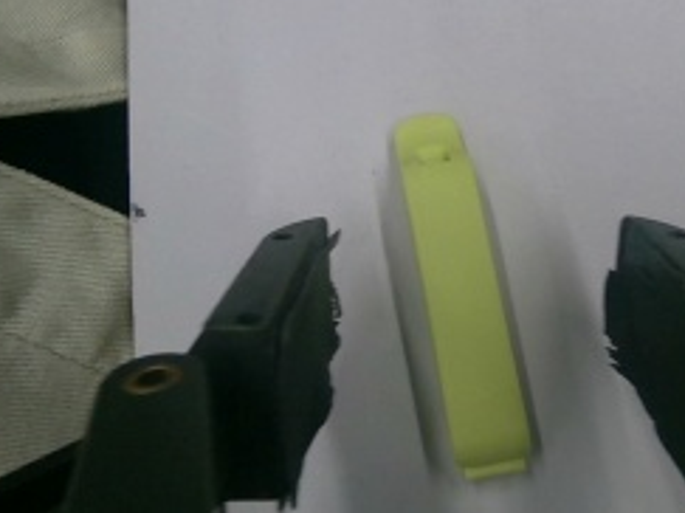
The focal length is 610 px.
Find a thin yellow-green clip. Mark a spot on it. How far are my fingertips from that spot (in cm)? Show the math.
Where the fingertips would meet: at (467, 272), depth ≈ 11.2 cm
Thin yellow-green clip: at (446, 215), depth ≈ 11.0 cm
Ahead = object depth - fingertip depth = 11.0 - 11.2 = -0.2 cm
Right of the fingertips ≈ -0.4 cm
Down from the fingertips ≈ -1.0 cm
Straight-line distance = √(ahead² + right² + down²) = √((-0.2)² + (-0.4)² + (-1.0)²) = 1.1 cm
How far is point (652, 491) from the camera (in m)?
0.107
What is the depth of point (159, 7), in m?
0.136
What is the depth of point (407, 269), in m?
0.118
